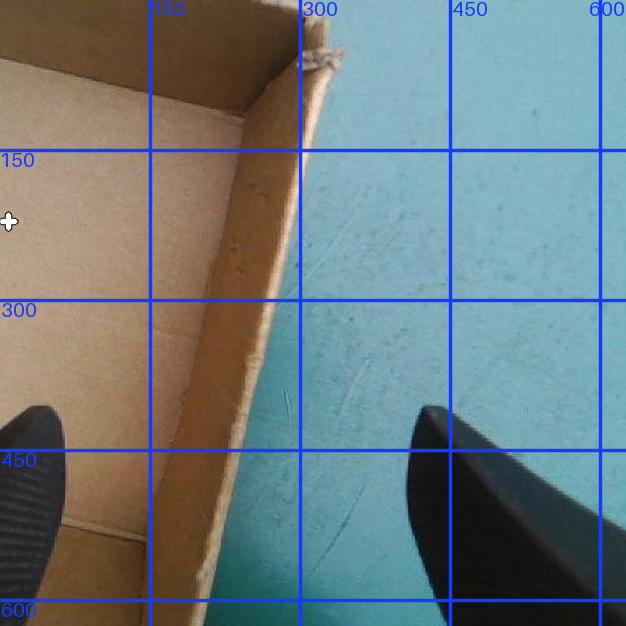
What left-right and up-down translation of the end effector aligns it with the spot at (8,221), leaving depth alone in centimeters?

9.1 to the left / 0.4 up

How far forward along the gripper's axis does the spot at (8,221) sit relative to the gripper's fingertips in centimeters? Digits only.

15.1

